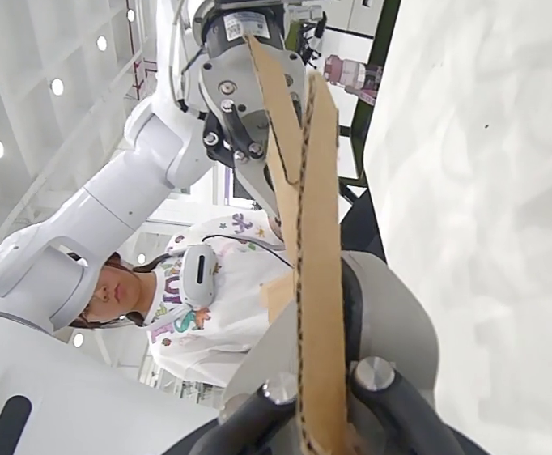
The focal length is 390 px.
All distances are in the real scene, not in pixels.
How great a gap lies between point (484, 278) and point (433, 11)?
0.319 metres

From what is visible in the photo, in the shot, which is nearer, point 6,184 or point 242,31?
point 242,31

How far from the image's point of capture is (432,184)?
0.399 metres

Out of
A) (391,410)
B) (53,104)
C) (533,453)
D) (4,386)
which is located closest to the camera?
(391,410)

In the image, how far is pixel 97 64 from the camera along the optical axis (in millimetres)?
6478

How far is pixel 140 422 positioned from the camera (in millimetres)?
443

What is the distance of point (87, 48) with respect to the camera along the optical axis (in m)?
6.244

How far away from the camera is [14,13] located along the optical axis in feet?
16.233

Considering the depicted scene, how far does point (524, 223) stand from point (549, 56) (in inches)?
4.33

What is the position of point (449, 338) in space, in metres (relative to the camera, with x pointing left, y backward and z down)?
(-0.161, -0.335, 0.101)

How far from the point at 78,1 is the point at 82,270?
6.577 metres

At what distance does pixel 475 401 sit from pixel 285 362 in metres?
0.265

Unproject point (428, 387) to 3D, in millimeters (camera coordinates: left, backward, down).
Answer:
(-38, -89, 40)

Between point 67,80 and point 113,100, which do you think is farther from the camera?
point 113,100

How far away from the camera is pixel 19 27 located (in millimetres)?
5048

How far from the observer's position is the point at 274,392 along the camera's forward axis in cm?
8.1

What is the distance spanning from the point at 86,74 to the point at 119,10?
4.152 ft

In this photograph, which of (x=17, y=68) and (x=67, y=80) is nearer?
(x=17, y=68)

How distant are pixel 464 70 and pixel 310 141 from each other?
322 millimetres

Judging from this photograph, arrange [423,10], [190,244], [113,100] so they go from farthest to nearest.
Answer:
[113,100] > [190,244] > [423,10]

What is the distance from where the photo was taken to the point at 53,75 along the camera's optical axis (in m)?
5.690

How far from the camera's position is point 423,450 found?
62mm

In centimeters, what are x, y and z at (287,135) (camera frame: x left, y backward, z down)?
(-0.4, -14.1, -3.2)
